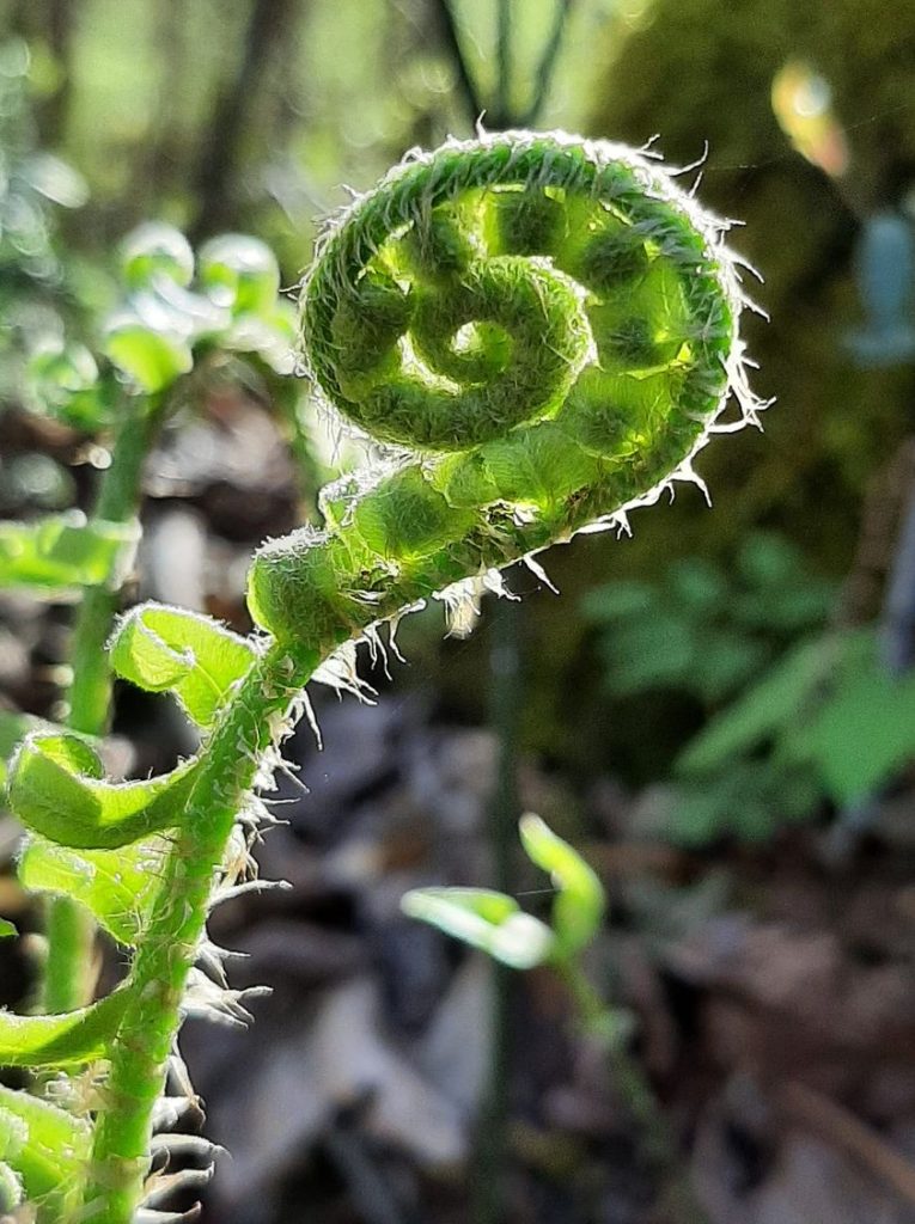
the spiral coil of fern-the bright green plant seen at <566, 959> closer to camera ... the spiral coil of fern
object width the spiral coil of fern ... 3cm
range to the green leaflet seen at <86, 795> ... 14cm
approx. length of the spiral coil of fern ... 4cm
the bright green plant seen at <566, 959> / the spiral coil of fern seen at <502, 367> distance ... 12cm
